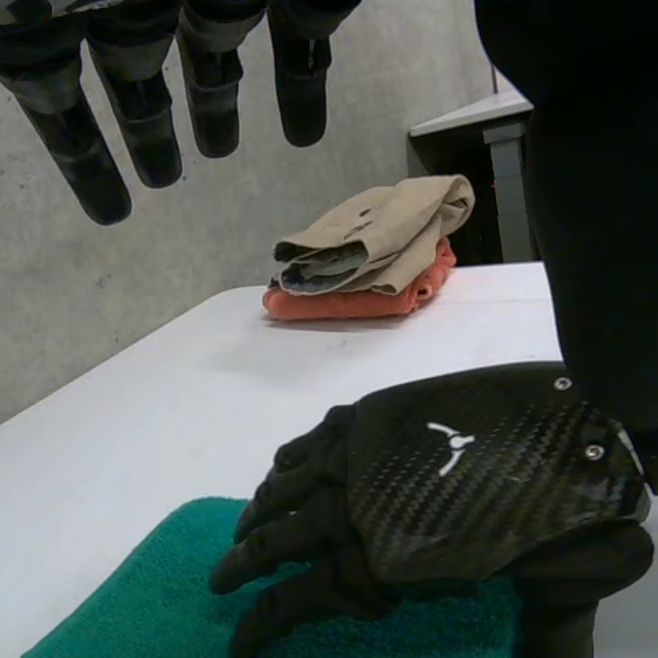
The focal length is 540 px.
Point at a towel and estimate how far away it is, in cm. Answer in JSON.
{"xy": [374, 243], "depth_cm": 57.3}
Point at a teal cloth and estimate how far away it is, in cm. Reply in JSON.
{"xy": [155, 609], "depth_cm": 26.4}
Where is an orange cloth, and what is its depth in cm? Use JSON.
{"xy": [283, 305], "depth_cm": 69.3}
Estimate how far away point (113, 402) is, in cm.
63.3
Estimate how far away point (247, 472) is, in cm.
42.6
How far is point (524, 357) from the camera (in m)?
0.480
